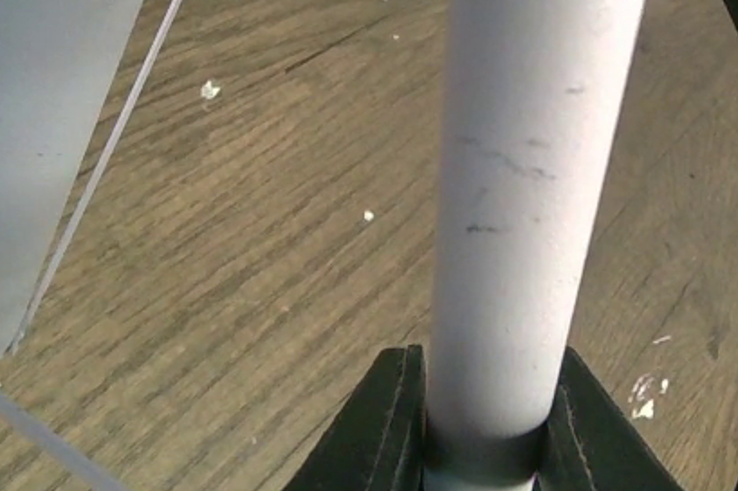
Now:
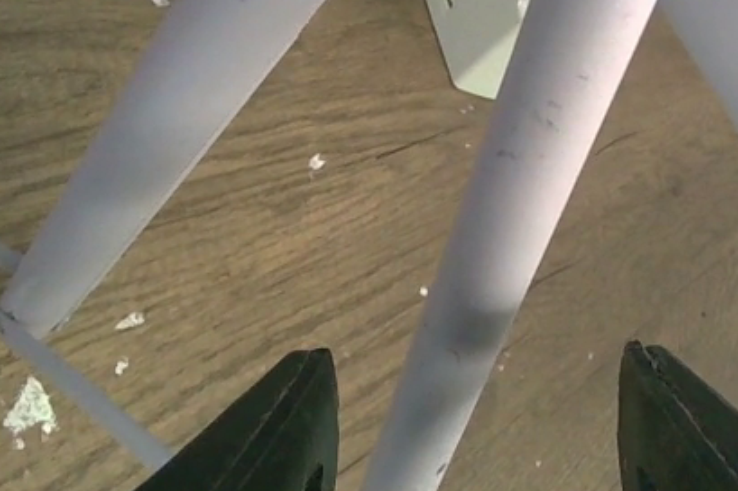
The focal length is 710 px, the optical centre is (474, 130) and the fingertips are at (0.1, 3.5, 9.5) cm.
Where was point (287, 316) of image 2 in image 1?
[202, 280]
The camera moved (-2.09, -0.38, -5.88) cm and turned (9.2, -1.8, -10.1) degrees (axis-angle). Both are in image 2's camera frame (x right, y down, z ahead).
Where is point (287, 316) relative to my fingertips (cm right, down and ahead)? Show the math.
Match in image 1: (202, 280)
Lens distortion: small
Without the rotation = (202, 280) rotated by (-9.2, 1.8, 10.1) degrees = (183, 350)
Parallax in x = 183 - 287 = -104 px
Pixels from centre = 183 - 474 = -291 px
Depth = (focal length * move right - pixels from centre * move ahead) / parallax = (710 * (-2.09) - (-291) * (-5.88)) / (-104) = (-1483.9 - 1711.08) / (-104) = -3194.98 / (-104) = 30.7 cm
Right of the camera = (x - centre x) * depth / focal length = (287 - 474) * 30.7 / 710 = -8.1 cm
Down from the camera = (y - centre y) * depth / focal length = (316 - 130) * 30.7 / 710 = 8.0 cm
Offset = (right, down, depth) - fingertips = (-8.1, 8.0, 30.7) - (0.1, 3.5, 9.5) = (-8.2, 4.5, 21.2) cm
Would the fingertips close on that exact spot? no
